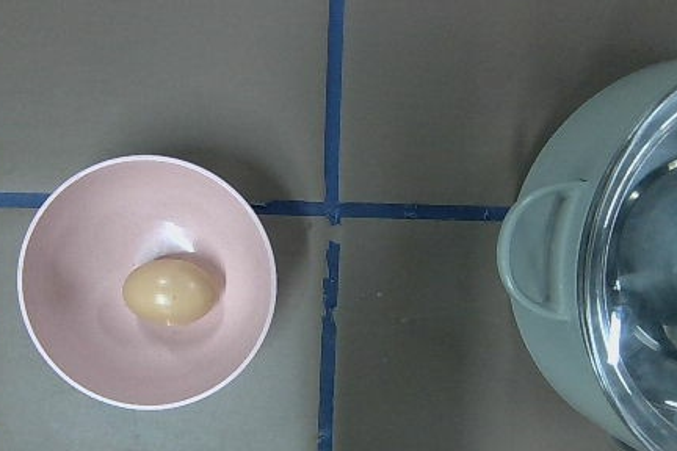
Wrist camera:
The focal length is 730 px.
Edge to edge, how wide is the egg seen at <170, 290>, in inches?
It measures about 1.6in.

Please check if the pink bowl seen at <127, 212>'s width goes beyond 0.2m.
no

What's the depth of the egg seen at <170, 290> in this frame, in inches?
I'd estimate 17.6in.

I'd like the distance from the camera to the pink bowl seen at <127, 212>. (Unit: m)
Roughly 0.470m from the viewpoint.

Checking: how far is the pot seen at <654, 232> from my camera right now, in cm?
Somewhere near 44.8cm.

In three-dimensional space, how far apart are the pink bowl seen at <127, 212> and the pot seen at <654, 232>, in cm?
Close to 33.1cm.

